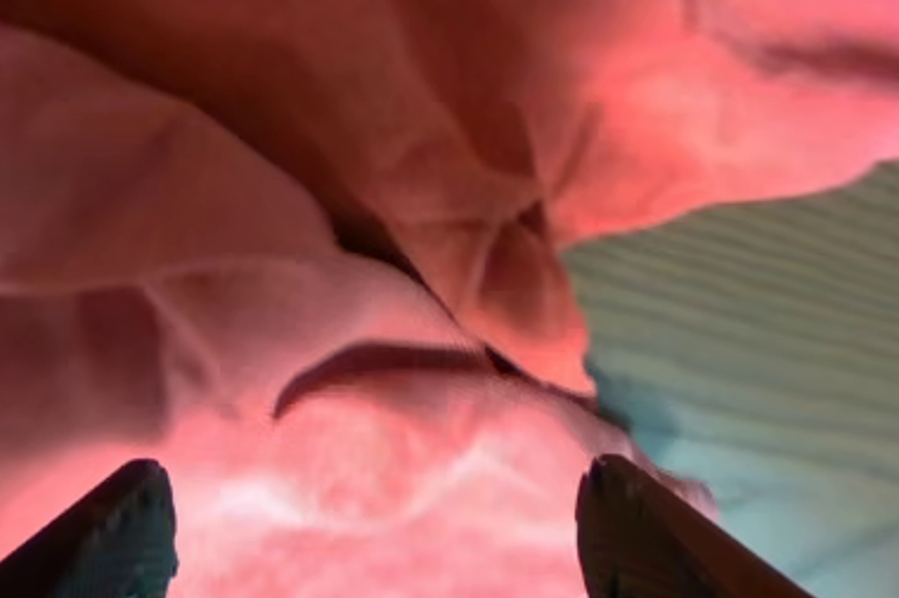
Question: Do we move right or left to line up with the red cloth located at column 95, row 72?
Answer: From what I can see, left.

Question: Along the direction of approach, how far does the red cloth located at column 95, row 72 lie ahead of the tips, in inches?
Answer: Looks like 1.0 inches.

